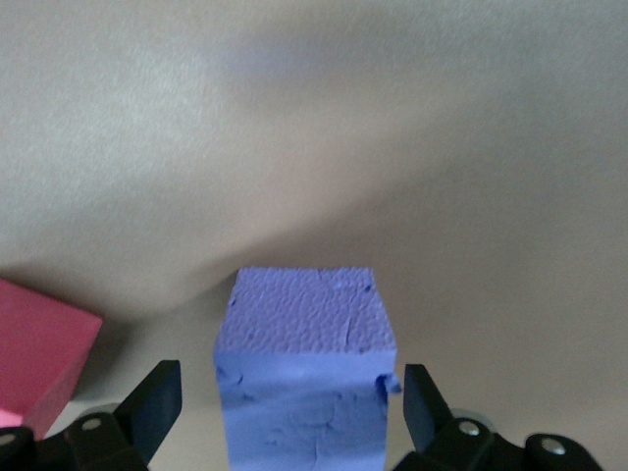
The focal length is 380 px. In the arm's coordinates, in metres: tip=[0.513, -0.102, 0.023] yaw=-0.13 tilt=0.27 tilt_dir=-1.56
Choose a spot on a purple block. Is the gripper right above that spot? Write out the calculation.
Purple block: at (306, 368)
Spot straight below the gripper: (293, 383)
Error right in the image ≈ 0.006 m
Error up in the image ≈ 0.033 m
Image right, in the arm's axes = (cos(yaw), sin(yaw)) = (cos(-0.13), sin(-0.13)) = (0.992, -0.130)
Image up, in the arm's axes = (-sin(yaw), cos(yaw)) = (0.130, 0.992)
Move = error right * image right + error up * image up = 0.006 * (0.992, -0.130) + 0.033 * (0.130, 0.992) = (0.010, 0.032) m
New position = tip + move = (0.513, -0.102) + (0.010, 0.032) = (0.523, -0.070) m
Length of the move = sqrt(0.010^2 + 0.032^2) = 0.034 m
Lined up (within 0.02 m)? 0.034 >= 0.02, so no
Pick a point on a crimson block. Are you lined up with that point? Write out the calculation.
Crimson block: at (39, 353)
Spot straight below the gripper: (293, 383)
Error right in the image ≈ -0.101 m
Error up in the image ≈ 0.021 m
Image right, in the arm's axes = (cos(yaw), sin(yaw)) = (cos(-0.13), sin(-0.13)) = (0.992, -0.130)
Image up, in the arm's axes = (-sin(yaw), cos(yaw)) = (0.130, 0.992)
Move = error right * image right + error up * image up = -0.101 * (0.992, -0.130) + 0.021 * (0.130, 0.992) = (-0.097, 0.034) m
New position = tip + move = (0.513, -0.102) + (-0.097, 0.034) = (0.416, -0.068) m
Length of the move = sqrt((-0.097)^2 + 0.034^2) = 0.103 m
Lined up (within 0.02 m)? 0.103 >= 0.02, so no
